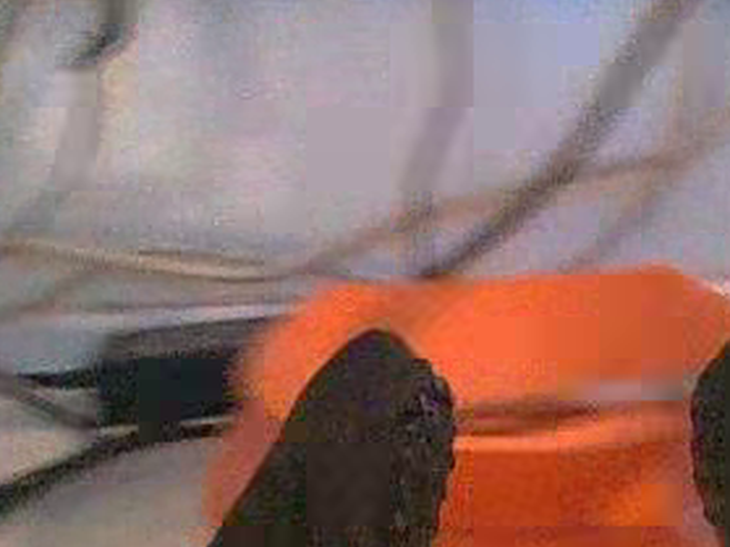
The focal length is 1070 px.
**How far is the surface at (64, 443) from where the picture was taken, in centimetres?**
approx. 48.5 centimetres

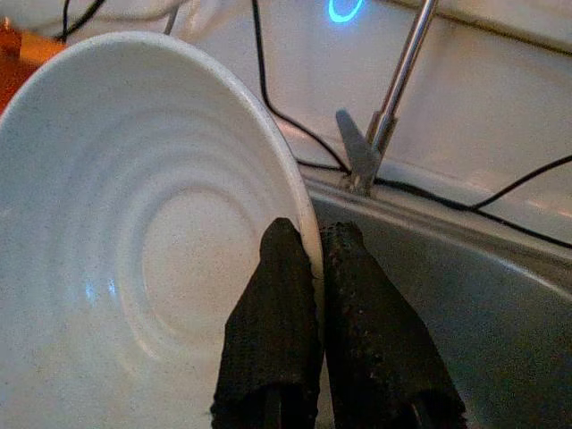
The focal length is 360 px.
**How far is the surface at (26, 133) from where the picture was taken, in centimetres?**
approx. 14.1 centimetres

